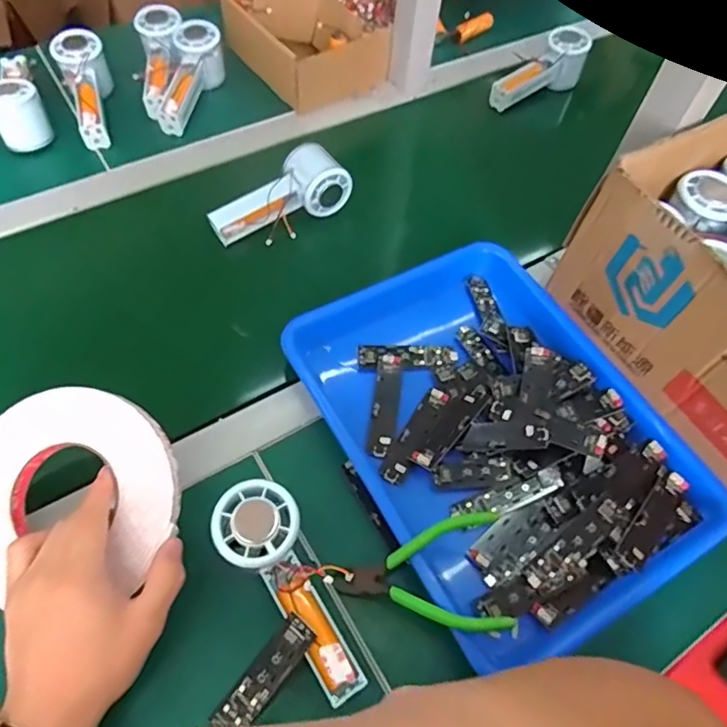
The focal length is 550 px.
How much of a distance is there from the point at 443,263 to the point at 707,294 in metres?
0.238

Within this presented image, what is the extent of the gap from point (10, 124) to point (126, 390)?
35.1 cm

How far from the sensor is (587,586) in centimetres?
41.2

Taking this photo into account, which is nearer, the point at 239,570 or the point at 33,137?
the point at 239,570

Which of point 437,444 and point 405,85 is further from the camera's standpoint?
point 405,85

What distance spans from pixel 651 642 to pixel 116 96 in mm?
808

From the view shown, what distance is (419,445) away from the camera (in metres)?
0.460

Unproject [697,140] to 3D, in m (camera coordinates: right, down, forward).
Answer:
(0.276, -0.184, 0.456)

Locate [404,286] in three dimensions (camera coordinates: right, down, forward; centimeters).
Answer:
(4.0, -7.6, 54.4)

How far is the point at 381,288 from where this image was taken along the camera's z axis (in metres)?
0.535

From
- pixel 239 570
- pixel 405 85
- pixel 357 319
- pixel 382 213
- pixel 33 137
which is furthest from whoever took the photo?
pixel 382 213

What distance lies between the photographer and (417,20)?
657mm

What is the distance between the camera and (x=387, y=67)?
70.3 centimetres

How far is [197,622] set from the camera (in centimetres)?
34.7

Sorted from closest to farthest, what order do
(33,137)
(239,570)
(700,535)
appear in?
(239,570), (700,535), (33,137)

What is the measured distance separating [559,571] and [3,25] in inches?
78.50

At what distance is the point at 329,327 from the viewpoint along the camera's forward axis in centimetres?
51.7

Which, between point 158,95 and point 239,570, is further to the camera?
point 158,95

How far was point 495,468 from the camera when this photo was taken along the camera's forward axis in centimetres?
45.4

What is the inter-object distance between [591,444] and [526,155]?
55.8 centimetres

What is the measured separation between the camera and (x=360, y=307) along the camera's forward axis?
52.8cm

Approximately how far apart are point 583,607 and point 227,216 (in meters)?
0.475

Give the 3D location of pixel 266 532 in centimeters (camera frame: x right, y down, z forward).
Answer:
(-6.6, 11.6, 37.8)
